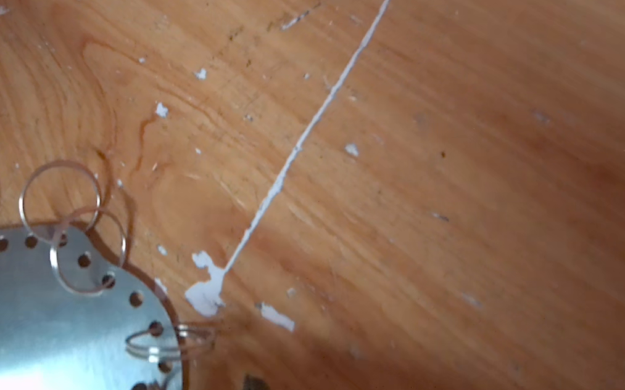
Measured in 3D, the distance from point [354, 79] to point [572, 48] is 6.8 cm.
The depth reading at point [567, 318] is 13.3 cm.
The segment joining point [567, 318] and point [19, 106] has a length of 17.6 cm.
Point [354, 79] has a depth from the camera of 14.4 cm.
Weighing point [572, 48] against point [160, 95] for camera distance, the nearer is point [160, 95].
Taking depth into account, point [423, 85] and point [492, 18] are 3.4 cm apart.
